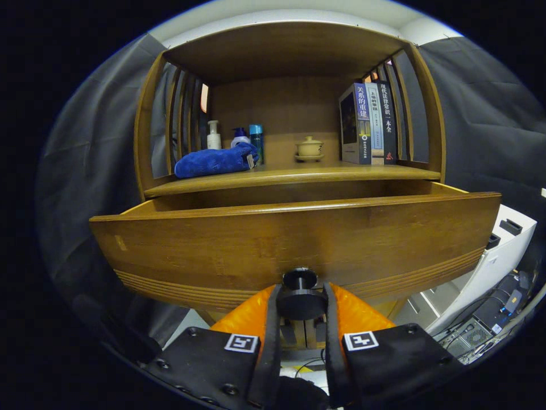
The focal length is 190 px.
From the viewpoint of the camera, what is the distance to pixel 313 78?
53.0 centimetres

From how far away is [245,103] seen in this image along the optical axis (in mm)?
586

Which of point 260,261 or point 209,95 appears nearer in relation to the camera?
point 260,261

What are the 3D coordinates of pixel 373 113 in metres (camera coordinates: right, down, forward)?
(0.239, -0.272, 0.365)

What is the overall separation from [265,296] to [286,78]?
2.449 feet

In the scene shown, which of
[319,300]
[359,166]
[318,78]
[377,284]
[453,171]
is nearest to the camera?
[319,300]

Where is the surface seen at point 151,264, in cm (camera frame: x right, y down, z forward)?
(-13.2, 6.8, 15.7)

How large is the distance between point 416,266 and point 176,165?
498 mm

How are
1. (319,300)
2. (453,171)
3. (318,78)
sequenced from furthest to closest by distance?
(453,171) → (318,78) → (319,300)

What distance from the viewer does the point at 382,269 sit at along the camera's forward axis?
135 mm

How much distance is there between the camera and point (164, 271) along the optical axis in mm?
157

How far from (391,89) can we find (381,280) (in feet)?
1.759

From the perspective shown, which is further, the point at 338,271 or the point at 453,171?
the point at 453,171

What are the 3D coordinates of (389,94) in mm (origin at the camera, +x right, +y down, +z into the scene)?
(293, -351, 342)

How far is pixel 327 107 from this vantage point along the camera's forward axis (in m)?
0.563

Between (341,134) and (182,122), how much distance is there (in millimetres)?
489

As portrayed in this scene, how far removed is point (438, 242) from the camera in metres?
0.123

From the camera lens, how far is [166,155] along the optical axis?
0.394m

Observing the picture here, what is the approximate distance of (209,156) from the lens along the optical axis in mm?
400

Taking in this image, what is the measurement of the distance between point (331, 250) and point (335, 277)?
0.031m

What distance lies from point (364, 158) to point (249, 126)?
0.373 meters

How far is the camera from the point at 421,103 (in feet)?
2.660
